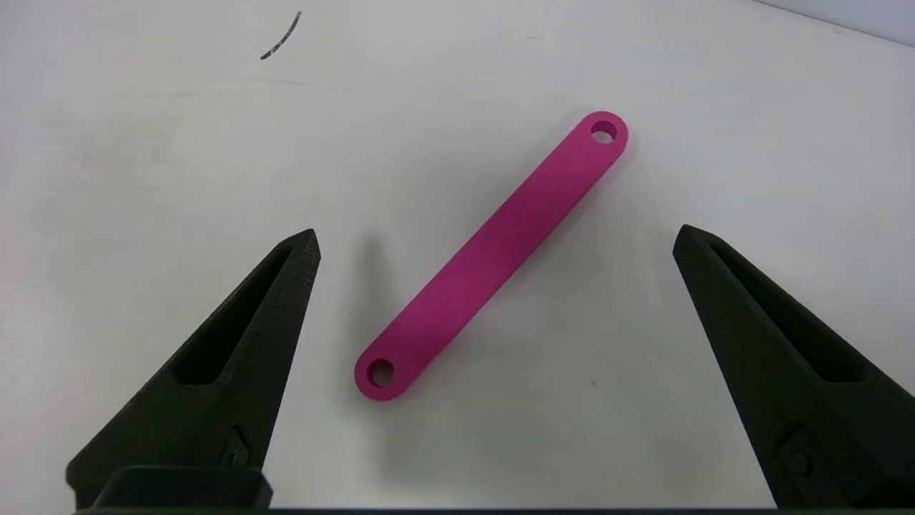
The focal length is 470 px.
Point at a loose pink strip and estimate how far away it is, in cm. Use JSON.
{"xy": [492, 254], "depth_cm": 15.1}
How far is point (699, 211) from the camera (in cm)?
16.0
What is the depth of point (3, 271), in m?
0.171
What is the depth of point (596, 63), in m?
0.178
